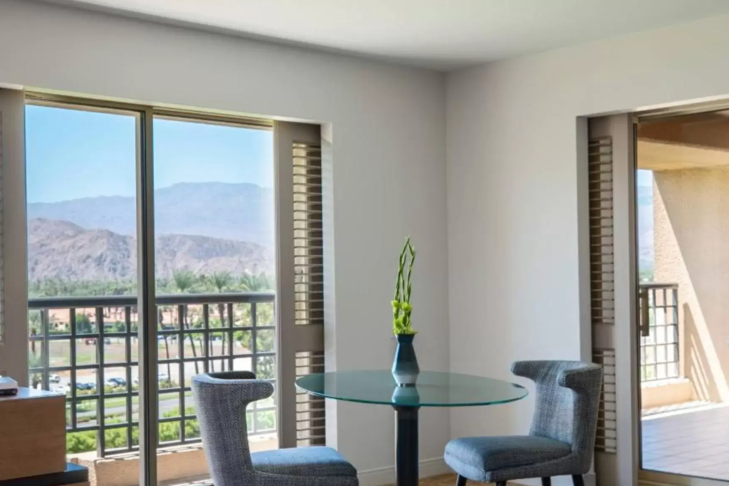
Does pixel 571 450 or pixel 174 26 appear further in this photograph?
pixel 174 26

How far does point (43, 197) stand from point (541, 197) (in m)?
2.76

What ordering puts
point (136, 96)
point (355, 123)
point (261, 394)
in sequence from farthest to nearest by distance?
point (355, 123) > point (136, 96) > point (261, 394)

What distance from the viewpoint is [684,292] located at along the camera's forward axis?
17.7 feet

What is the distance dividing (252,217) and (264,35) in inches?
40.1

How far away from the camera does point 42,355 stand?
484 centimetres

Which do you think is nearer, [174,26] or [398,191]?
[174,26]

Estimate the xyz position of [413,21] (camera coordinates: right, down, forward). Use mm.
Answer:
(251, -1125, 5041)

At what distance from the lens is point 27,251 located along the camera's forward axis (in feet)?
15.6

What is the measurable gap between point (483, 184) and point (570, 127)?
72 cm

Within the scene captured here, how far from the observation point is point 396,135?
6.10 m

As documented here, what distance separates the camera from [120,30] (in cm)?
497

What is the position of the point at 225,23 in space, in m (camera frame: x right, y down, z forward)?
(-0.71, -1.11, 5.07)

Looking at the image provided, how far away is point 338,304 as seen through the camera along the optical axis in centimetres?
576

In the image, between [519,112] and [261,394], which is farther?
[519,112]

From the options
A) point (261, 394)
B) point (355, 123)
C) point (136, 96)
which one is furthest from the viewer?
point (355, 123)

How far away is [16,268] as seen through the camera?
15.3 feet

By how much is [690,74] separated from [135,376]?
3.30 m

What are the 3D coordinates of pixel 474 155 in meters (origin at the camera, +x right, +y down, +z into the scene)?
(0.69, -0.55, 6.19)

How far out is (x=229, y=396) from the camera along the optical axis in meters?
3.92

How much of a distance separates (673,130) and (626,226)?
60cm

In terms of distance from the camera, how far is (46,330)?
16.0 feet

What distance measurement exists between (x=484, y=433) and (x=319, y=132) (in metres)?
2.11
